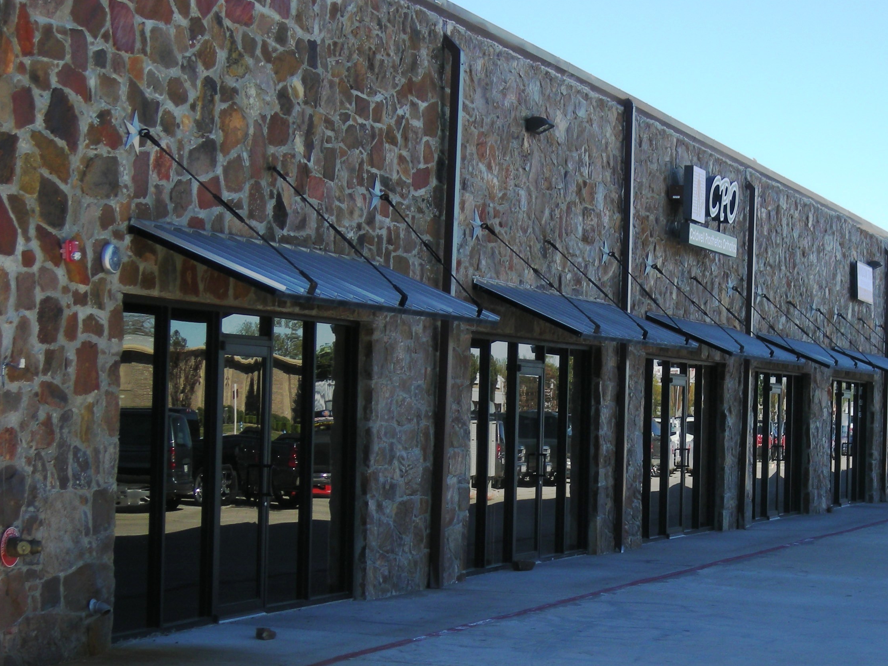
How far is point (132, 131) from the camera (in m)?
16.224
